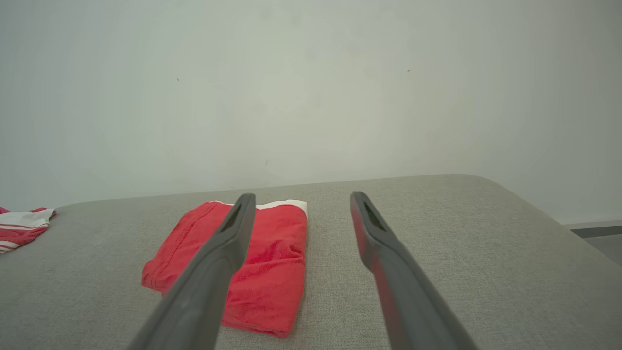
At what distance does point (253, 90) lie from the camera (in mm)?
608

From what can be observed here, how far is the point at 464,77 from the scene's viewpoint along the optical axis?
0.570 meters

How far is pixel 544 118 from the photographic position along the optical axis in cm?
59.2

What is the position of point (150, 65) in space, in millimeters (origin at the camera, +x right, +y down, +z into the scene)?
(-409, -276, 599)

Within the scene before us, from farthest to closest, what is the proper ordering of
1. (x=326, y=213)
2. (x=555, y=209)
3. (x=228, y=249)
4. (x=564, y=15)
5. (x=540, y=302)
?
(x=555, y=209), (x=564, y=15), (x=326, y=213), (x=540, y=302), (x=228, y=249)

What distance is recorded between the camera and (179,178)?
0.715m

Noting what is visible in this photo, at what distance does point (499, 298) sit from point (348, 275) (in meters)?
0.148

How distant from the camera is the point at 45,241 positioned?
0.391 meters

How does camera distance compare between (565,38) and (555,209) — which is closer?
(565,38)

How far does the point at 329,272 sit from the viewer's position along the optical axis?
26.8 cm

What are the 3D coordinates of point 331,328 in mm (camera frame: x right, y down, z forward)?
(20, 142, 214)

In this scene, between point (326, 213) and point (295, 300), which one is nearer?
point (295, 300)

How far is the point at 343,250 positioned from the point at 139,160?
2.278 ft

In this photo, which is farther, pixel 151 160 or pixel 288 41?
pixel 151 160

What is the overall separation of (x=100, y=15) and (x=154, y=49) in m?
0.157

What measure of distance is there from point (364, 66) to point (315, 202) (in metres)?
0.370

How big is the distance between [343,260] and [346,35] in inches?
19.92

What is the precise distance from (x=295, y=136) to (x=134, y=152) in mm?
481

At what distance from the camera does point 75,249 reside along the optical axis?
356 mm

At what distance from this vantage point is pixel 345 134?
640 mm

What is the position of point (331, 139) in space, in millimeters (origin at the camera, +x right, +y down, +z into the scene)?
(58, -92, 646)

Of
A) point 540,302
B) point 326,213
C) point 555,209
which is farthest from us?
point 555,209

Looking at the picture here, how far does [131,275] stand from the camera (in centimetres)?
29.4
